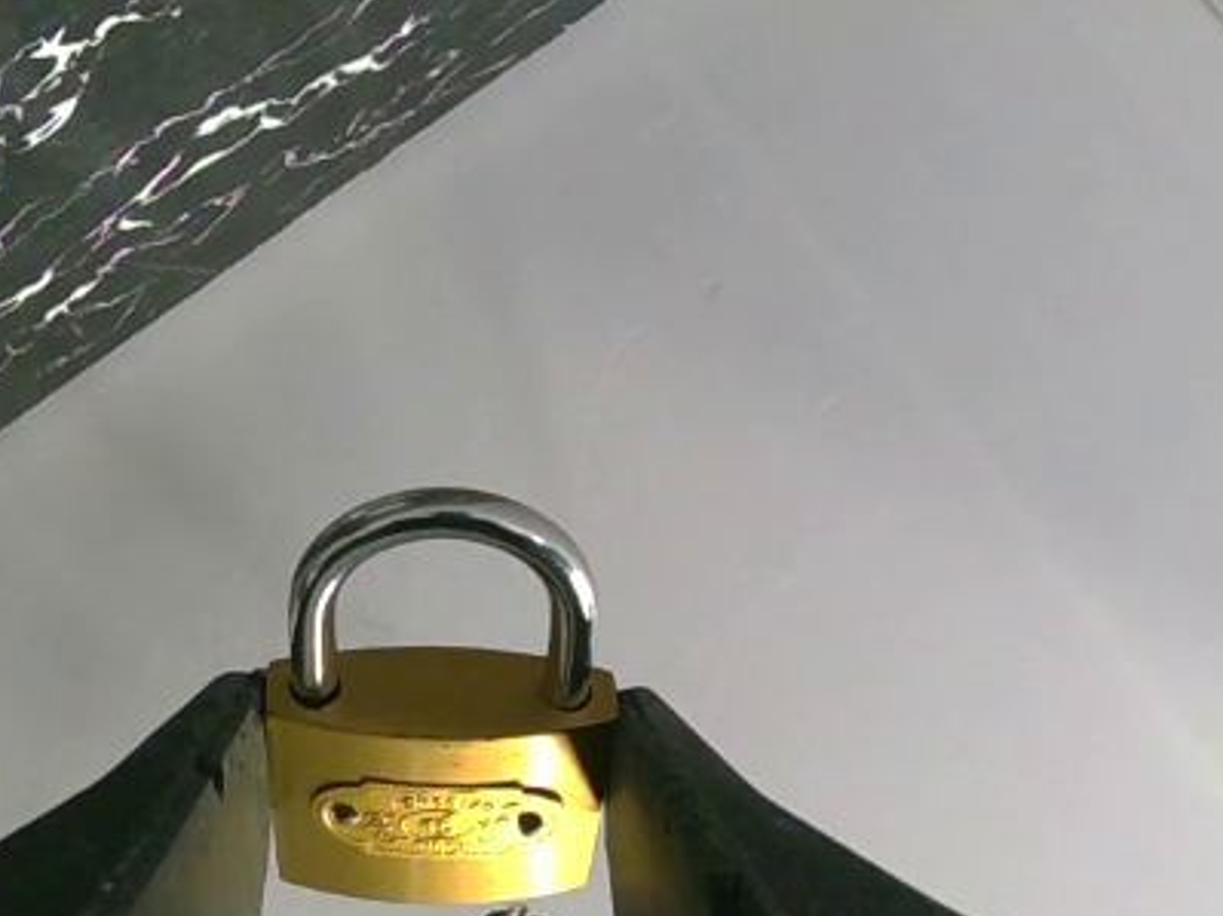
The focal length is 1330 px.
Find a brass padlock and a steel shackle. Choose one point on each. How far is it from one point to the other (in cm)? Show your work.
Brass padlock: at (436, 739), depth: about 13.9 cm
Steel shackle: at (409, 516), depth: about 14.4 cm
Offset in the image plane: about 2.4 cm
Depth offset = 14.4 - 13.9 = 0.5 cm
Distance = sqrt(offset in the image plane^2 + depth offset^2) = sqrt(2.4^2 + 0.5^2) = 2.5 cm
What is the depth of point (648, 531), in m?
0.690
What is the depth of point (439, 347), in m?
0.705
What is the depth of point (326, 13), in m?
0.523
